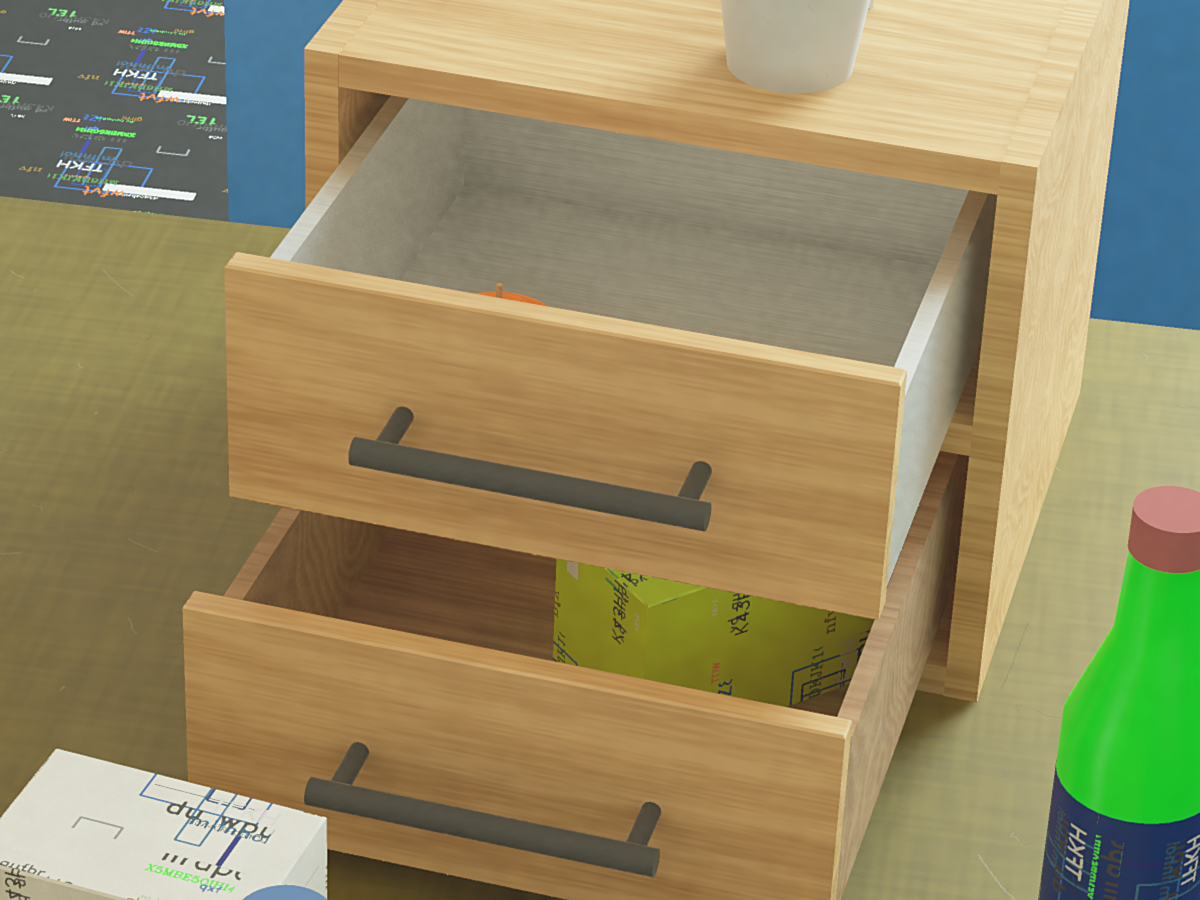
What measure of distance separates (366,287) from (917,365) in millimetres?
208

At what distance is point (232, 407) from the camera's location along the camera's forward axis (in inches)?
55.15

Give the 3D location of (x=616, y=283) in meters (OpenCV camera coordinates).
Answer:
(0.007, -0.072, 1.573)

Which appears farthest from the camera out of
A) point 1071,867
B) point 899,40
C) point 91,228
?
point 91,228

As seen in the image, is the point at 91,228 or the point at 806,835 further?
the point at 91,228

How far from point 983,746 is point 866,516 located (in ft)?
0.73

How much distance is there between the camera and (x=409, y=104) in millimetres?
1534

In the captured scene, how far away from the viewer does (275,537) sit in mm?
1468

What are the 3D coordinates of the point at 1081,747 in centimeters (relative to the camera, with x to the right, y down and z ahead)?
(17.3, 10.7, 130.7)

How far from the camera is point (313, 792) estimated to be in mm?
1376

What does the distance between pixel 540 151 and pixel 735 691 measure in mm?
275

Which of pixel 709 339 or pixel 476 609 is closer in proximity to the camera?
pixel 709 339

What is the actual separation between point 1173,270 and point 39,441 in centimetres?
106.3

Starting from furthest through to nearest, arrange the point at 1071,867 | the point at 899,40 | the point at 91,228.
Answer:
the point at 91,228
the point at 899,40
the point at 1071,867

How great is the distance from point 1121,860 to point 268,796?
33.9 centimetres

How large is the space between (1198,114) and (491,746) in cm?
121.7

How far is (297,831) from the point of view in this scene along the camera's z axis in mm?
1188

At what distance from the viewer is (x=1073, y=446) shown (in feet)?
5.70

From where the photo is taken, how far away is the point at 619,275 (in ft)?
5.18

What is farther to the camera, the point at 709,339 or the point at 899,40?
the point at 899,40

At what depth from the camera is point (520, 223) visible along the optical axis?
161.5 cm

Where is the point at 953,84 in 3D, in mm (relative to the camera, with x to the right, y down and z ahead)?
(144, -149, 1480)

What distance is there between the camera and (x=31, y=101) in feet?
10.91
